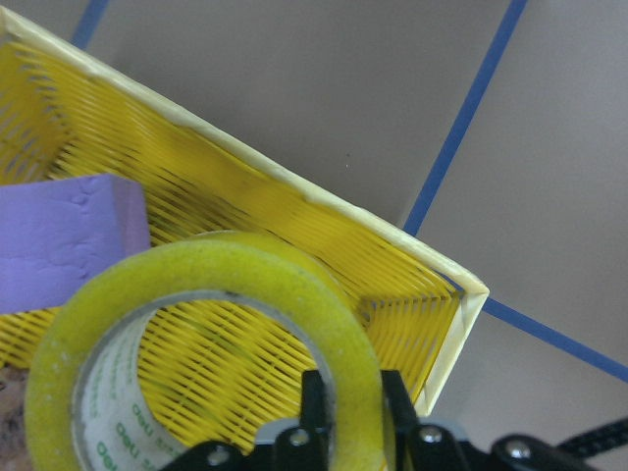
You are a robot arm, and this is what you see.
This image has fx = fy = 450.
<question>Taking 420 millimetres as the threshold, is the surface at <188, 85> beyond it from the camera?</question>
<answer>no</answer>
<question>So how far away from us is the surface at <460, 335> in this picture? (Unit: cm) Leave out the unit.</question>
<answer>23.2</answer>
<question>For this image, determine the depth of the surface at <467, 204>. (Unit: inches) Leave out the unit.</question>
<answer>11.7</answer>
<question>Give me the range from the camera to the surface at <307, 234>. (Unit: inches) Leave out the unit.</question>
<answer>10.1</answer>
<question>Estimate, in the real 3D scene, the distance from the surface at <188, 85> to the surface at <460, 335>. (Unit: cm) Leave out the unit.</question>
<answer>21.4</answer>
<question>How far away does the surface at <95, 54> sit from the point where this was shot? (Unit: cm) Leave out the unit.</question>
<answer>27.4</answer>
